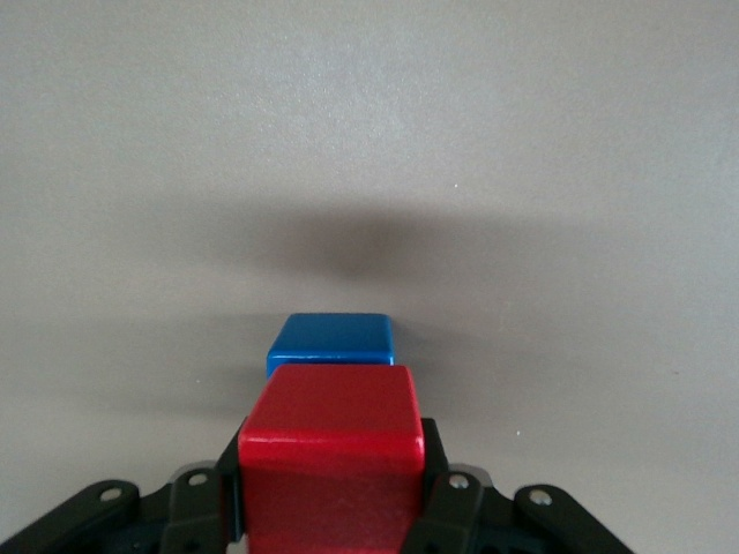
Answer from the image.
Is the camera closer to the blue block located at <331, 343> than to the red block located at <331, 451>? No
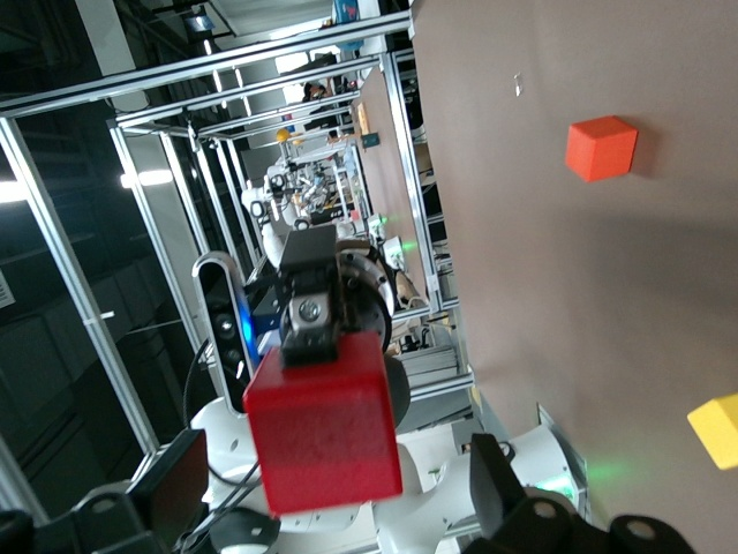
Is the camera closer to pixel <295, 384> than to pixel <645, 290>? Yes
